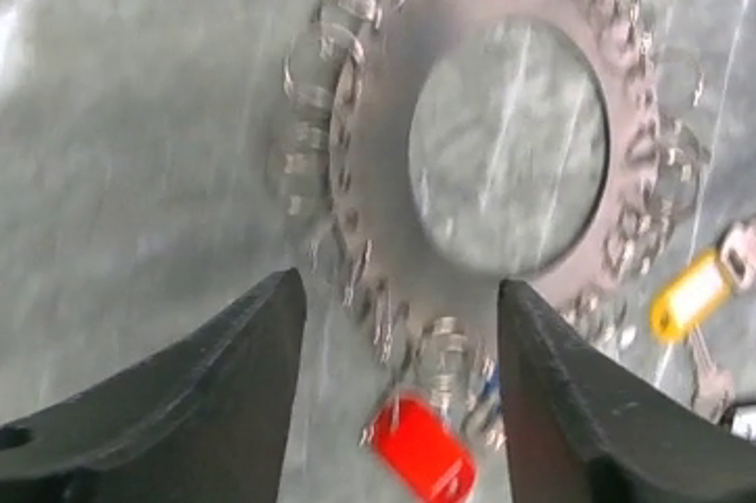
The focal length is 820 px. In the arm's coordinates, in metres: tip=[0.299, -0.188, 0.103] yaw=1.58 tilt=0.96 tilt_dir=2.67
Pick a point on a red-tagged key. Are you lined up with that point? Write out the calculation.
Red-tagged key: pixel (412, 439)
Where the gripper would land if lowered straight down: (226, 238)
Offset right in the image ≈ 0.061 m
Offset up in the image ≈ -0.069 m
Image right, in the arm's axes = (cos(yaw), sin(yaw)) = (cos(1.58), sin(1.58)) = (-0.009, 1.000)
Image up, in the arm's axes = (-sin(yaw), cos(yaw)) = (-1.000, -0.009)
Move = offset right · image right + offset up · image up = 0.061 · (-0.009, 1.000) + (-0.069) · (-1.000, -0.009) = (0.068, 0.062) m
New position = tip + move = (0.299, -0.188) + (0.068, 0.062) = (0.367, -0.126) m
Length of the move = √(0.068² + 0.062²) = 0.092 m
Lined up (within 0.02 m)? 0.092 ≥ 0.02, so no
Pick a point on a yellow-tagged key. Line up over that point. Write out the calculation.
Yellow-tagged key: pixel (698, 289)
Where the gripper would land if lowered straight down: (226, 238)
Offset right in the image ≈ 0.196 m
Offset up in the image ≈ -0.031 m
Image right, in the arm's axes = (cos(yaw), sin(yaw)) = (cos(1.58), sin(1.58)) = (-0.009, 1.000)
Image up, in the arm's axes = (-sin(yaw), cos(yaw)) = (-1.000, -0.009)
Move = offset right · image right + offset up · image up = 0.196 · (-0.009, 1.000) + (-0.031) · (-1.000, -0.009) = (0.029, 0.196) m
New position = tip + move = (0.299, -0.188) + (0.029, 0.196) = (0.328, 0.008) m
Length of the move = √(0.029² + 0.196²) = 0.198 m
Lined up already (within 0.02 m)? 0.198 ≥ 0.02, so no
